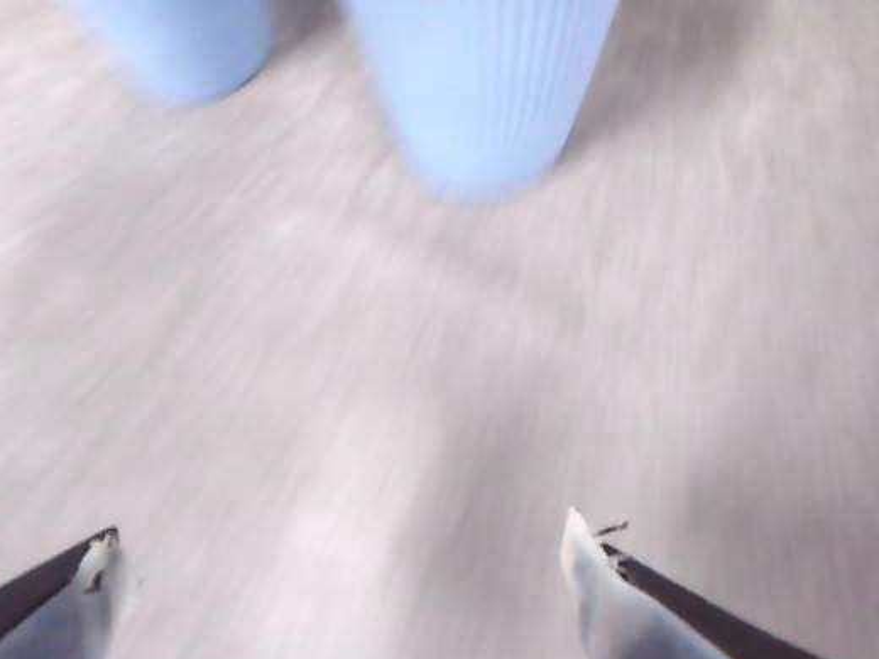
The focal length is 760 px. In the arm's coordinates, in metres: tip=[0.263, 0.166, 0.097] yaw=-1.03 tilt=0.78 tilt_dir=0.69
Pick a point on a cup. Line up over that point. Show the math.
Cup: pixel (482, 87)
Going straight down, the gripper lands at: (391, 616)
Gap right in the image ≈ 0.029 m
Gap up in the image ≈ 0.109 m
Image right, in the arm's axes = (cos(yaw), sin(yaw)) = (cos(-1.03), sin(-1.03)) = (0.515, -0.857)
Image up, in the arm's axes = (-sin(yaw), cos(yaw)) = (0.857, 0.515)
Move = gap right · image right + gap up · image up = 0.029 · (0.515, -0.857) + 0.109 · (0.857, 0.515) = (0.108, 0.031) m
Goal = tip + move = (0.263, 0.166) + (0.108, 0.031) = (0.371, 0.197) m
Distance to move = √(0.108² + 0.031²) = 0.112 m
Already lined up (within 0.02 m)? 0.112 ≥ 0.02, so no
